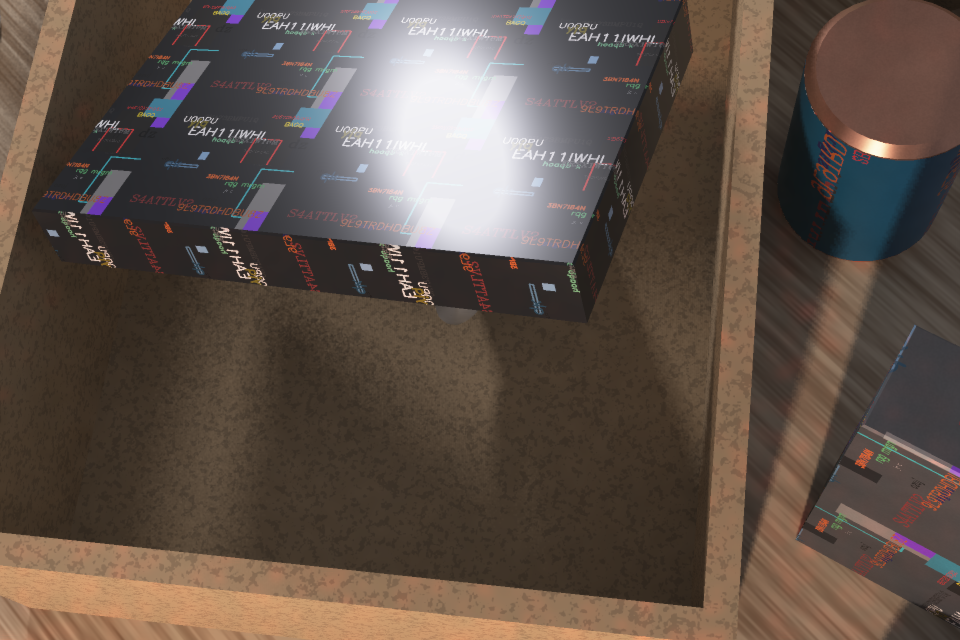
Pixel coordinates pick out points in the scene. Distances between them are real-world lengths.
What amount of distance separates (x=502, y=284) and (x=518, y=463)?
0.540ft

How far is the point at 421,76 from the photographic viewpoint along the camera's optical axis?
0.545m

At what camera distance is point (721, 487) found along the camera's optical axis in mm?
492

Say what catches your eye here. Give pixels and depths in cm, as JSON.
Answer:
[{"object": "box", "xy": [382, 149], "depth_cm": 51.9}]

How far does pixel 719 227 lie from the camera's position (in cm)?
62.0

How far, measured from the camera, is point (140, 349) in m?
0.658

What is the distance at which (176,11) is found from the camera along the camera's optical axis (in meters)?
0.707

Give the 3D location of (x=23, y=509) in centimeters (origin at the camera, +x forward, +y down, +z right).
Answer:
(58.0, 7.8, -18.9)

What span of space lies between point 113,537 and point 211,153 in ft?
0.634

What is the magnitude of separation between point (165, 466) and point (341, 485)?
8.2 cm

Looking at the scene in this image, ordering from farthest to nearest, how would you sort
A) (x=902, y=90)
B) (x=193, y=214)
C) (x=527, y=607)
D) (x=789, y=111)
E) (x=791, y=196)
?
(x=789, y=111), (x=791, y=196), (x=902, y=90), (x=193, y=214), (x=527, y=607)

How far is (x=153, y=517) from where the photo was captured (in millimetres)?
628

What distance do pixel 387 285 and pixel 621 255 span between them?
18.4cm

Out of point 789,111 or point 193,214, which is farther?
point 789,111

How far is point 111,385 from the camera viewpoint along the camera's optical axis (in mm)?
653

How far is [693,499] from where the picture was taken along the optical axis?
60.9cm

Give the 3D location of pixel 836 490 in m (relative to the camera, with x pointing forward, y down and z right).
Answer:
(0.511, 0.062, 0.130)
